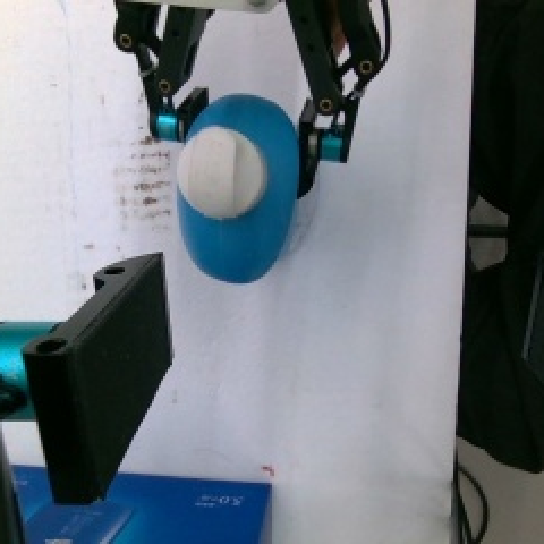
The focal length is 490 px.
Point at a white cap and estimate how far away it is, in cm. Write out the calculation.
Location: (221, 171)
Endpoints: (189, 141), (253, 205)
Span in pixels = √((253 - 189)² + (205 - 141)²) = 91 px
Physical span ≈ 3.3 cm
Distance from the camera = focal length × physical span / span in pixels = 490 × 3.3 / 91 = 17.8 cm
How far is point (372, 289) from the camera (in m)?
0.378
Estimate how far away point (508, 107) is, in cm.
41.8
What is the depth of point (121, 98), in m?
0.372
